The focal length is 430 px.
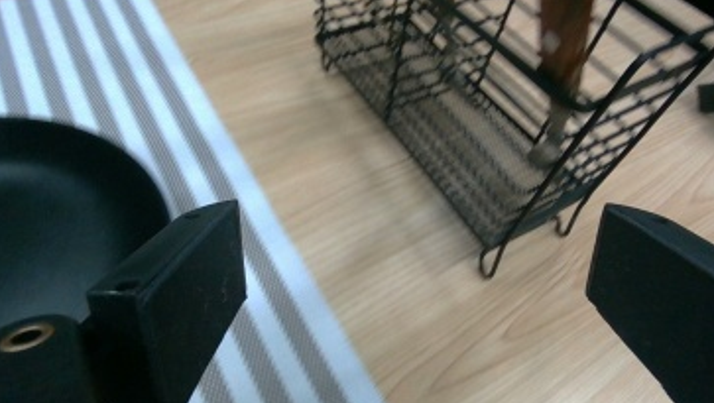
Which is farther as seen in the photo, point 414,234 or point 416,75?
point 416,75

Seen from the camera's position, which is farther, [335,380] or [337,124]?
[337,124]

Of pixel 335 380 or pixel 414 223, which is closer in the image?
pixel 335 380

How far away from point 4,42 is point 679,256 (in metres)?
0.43

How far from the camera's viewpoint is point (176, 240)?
0.08 m

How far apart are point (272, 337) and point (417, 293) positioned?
8.1cm

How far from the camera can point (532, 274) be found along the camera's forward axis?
246mm

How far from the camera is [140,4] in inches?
14.40

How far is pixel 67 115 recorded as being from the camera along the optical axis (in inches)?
11.52

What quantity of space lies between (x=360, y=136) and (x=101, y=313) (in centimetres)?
24.6

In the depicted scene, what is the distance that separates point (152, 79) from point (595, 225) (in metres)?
0.32

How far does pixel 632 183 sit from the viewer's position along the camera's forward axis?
11.56 inches

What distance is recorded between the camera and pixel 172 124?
293 millimetres

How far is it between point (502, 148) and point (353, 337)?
173 millimetres

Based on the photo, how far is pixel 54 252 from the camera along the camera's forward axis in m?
0.23

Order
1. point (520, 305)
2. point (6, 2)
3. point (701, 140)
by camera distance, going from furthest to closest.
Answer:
point (6, 2), point (701, 140), point (520, 305)

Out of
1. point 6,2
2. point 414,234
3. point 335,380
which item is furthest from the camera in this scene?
point 6,2

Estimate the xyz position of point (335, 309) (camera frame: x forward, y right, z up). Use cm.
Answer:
(22.8, -1.1, -5.8)

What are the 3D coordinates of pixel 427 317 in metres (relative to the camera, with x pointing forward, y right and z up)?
(0.228, 0.038, -0.063)

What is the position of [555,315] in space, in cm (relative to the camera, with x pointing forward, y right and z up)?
(23.2, 11.2, -6.4)

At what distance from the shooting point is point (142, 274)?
68 millimetres

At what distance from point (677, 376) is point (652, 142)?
12.25 inches

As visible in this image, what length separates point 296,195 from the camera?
0.27 metres
